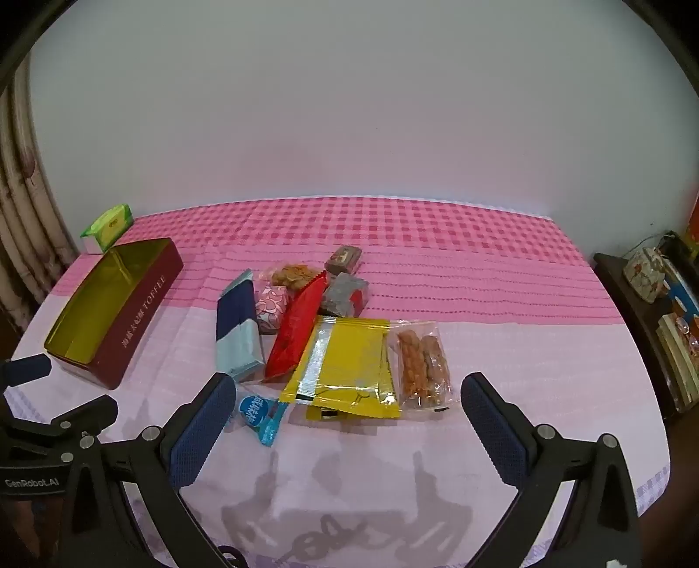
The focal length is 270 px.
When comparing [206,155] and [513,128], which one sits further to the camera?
[206,155]

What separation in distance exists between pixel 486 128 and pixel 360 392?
47.9 cm

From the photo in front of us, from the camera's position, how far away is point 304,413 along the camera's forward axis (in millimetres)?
210

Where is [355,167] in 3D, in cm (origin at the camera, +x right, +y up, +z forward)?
(1.3, 23.6, 45.3)

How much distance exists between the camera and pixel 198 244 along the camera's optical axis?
0.401 metres

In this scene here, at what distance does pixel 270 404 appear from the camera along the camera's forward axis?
8.04 inches

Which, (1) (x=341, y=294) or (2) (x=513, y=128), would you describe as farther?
(2) (x=513, y=128)

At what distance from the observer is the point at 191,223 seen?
1.519 feet

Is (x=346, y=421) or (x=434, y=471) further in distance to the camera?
(x=346, y=421)

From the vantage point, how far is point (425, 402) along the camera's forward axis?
0.641 feet

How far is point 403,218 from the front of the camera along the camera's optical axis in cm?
42.5

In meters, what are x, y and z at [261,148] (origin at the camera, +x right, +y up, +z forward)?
(-0.164, 0.277, 0.433)

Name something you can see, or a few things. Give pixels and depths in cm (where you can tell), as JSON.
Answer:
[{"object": "blue-wrapped sweet", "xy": [259, 415], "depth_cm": 19.1}, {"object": "tin", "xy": [113, 302]}, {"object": "green box", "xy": [109, 227]}, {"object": "yellow packet", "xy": [349, 363], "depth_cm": 20.1}, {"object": "red packet", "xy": [296, 328], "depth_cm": 22.6}]

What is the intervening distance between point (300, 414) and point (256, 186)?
0.448m

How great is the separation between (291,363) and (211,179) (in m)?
0.472

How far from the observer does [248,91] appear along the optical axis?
13.90 inches

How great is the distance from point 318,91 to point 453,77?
232 millimetres

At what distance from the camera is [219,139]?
16.37 inches
